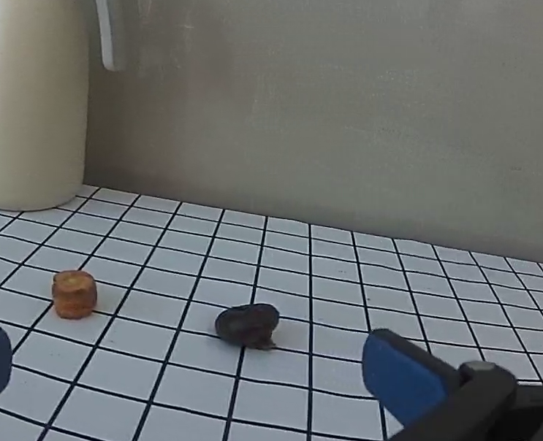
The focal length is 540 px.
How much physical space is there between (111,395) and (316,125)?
1.234 ft

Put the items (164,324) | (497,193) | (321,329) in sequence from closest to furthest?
(164,324), (321,329), (497,193)

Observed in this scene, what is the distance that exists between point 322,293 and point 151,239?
0.162 meters

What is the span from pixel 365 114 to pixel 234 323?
1.007 feet

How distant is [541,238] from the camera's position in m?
0.606

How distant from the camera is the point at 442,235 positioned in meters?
0.612

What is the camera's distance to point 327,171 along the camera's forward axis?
0.595 meters

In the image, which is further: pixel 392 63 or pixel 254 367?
pixel 392 63

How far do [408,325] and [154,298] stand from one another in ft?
0.665

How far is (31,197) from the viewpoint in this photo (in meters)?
0.487

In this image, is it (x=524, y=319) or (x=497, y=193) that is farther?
(x=497, y=193)

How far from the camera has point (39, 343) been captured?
0.323 metres

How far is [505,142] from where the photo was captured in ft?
1.877

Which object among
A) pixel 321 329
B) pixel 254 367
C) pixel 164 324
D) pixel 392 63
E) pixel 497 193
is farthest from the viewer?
pixel 497 193

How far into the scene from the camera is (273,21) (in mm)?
544

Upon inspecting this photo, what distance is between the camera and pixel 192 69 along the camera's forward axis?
1.857 ft

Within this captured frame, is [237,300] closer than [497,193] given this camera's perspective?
Yes

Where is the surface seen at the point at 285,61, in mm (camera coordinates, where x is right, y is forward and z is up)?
(17, 558, 166)

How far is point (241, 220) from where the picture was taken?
564 millimetres

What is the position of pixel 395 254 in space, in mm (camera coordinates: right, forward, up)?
(128, 554, -35)

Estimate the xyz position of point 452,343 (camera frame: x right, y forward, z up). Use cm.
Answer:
(14.6, 41.3, -9.7)

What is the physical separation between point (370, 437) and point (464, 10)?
1.439ft

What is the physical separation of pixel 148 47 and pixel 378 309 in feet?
1.176
